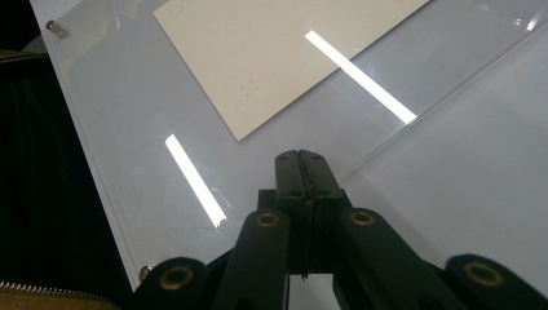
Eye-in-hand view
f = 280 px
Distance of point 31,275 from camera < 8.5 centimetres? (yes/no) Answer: No
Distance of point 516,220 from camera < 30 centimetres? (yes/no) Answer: Yes
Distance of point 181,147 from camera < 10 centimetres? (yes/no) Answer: No
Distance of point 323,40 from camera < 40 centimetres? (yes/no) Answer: Yes
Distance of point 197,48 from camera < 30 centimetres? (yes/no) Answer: Yes
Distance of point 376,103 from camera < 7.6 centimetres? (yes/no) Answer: No
